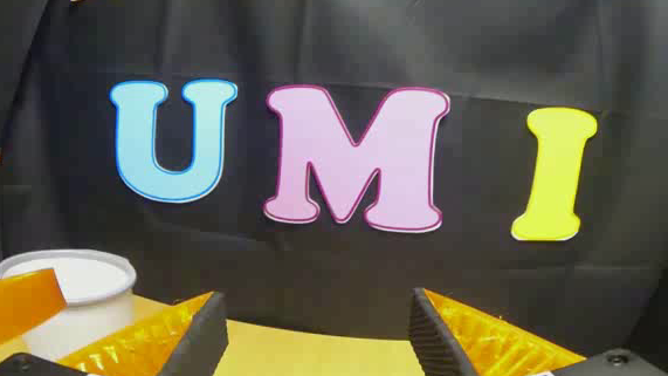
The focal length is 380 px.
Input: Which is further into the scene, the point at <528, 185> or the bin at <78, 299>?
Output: the point at <528, 185>
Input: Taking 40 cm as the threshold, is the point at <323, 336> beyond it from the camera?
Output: yes
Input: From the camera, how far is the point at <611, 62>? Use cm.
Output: around 57.0 cm
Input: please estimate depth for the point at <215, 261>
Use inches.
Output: around 28.8 in
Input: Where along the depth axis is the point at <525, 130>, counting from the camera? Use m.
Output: around 0.616 m
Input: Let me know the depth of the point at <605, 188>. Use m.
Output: around 0.598 m
